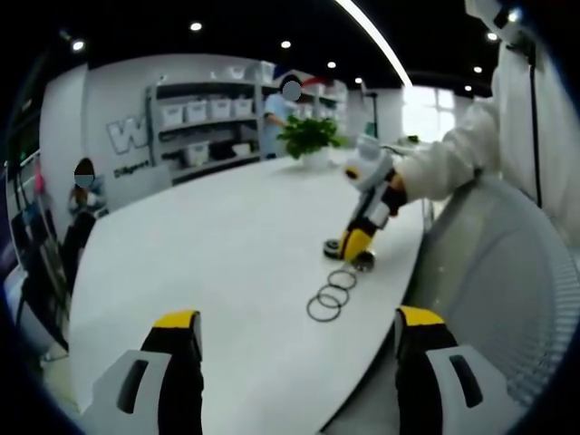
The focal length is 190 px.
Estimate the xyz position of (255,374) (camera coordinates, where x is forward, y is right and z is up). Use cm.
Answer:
(15.1, -4.1, -15.8)

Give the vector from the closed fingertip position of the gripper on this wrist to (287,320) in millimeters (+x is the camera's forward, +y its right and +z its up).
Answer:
(103, -12, -64)

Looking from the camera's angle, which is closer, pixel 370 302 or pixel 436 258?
pixel 370 302

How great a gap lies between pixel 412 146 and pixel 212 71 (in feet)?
13.341

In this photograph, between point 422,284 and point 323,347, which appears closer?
point 323,347

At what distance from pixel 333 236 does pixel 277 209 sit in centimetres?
20.5

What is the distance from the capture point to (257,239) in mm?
400

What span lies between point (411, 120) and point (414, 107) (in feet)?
1.245

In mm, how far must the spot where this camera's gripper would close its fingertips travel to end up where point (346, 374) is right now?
113

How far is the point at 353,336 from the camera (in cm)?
18.8

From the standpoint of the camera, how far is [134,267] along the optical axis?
30.6 centimetres

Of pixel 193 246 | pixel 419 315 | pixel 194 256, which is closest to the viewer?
pixel 419 315

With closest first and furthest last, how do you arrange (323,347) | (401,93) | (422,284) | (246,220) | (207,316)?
(323,347) → (207,316) → (422,284) → (246,220) → (401,93)

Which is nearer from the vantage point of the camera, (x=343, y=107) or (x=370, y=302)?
(x=370, y=302)

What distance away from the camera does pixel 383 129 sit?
434.2 centimetres

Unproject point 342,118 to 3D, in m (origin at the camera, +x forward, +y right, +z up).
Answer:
(4.273, 1.201, 2.623)

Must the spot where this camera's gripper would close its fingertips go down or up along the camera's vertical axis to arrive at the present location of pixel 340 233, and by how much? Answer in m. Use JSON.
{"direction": "up", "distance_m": 0.034}

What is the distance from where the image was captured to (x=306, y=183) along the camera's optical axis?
0.774 meters

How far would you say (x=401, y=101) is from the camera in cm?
376.0

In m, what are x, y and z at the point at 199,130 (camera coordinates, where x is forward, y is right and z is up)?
(2.347, -1.384, 1.346)

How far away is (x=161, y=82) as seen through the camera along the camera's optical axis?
1.298m

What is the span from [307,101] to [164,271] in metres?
4.077

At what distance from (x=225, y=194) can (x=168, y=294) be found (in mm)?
522

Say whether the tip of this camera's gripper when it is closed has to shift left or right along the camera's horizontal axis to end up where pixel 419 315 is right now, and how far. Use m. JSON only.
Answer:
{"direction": "right", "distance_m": 0.068}

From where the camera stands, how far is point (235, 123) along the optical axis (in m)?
2.700

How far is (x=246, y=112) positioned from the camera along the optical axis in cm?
222.1

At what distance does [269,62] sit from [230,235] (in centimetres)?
383.5
